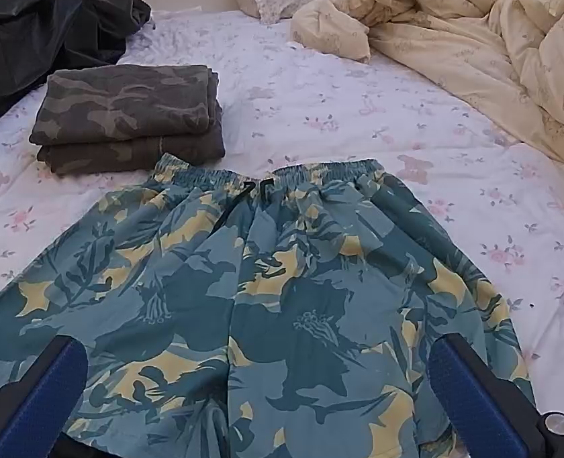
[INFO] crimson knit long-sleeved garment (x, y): Not visible.
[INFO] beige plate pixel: No beige plate in this image.
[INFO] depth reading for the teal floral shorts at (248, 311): 34 cm.
